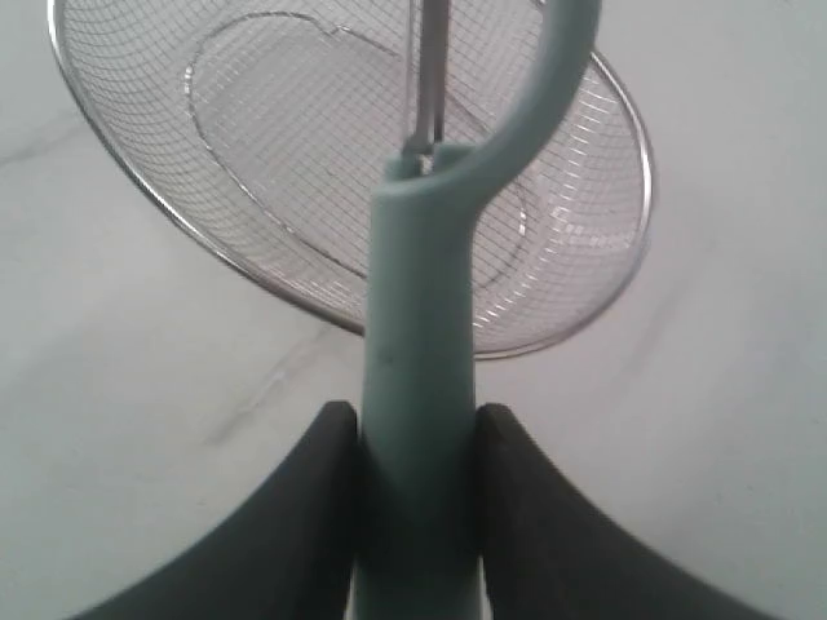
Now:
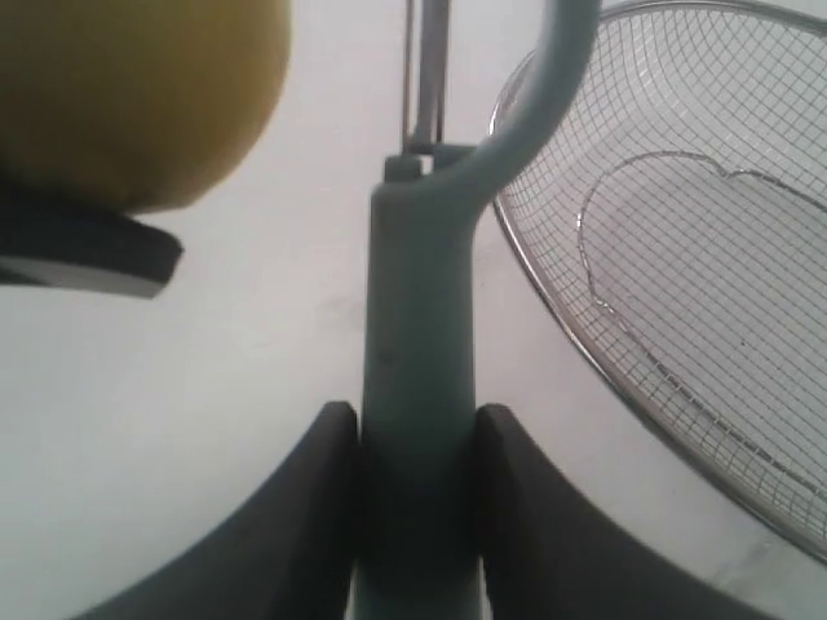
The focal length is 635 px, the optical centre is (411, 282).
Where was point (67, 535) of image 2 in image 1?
out of view
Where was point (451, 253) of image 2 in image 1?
moved
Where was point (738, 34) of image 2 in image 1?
out of view
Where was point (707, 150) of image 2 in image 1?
[306, 9]
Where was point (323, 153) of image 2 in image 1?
out of view
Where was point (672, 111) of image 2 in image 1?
out of view
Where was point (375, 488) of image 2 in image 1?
moved
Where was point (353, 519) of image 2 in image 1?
on the gripper
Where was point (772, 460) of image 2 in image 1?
[338, 262]
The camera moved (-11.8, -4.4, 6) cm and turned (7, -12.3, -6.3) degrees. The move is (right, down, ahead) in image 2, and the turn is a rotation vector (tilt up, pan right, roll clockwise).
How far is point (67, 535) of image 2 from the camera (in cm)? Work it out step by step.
Match in image 1: out of view, so can't triangulate
Depth: about 27.2 cm
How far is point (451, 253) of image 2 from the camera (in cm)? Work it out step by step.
Match in image 1: it moved, so can't triangulate
Depth: about 10.7 cm
